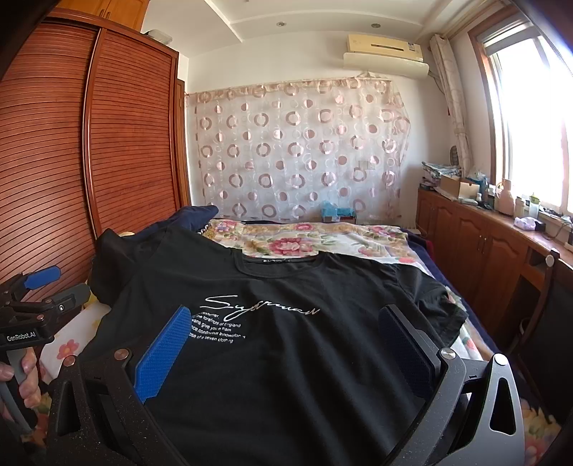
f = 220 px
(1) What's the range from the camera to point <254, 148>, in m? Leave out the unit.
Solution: 2.096
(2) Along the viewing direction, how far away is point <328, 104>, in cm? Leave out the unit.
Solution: 181.8
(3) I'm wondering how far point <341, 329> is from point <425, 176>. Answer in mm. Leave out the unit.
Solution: 2175
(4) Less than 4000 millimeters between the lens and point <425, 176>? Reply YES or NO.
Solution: YES
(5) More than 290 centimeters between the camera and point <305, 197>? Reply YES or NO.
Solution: NO
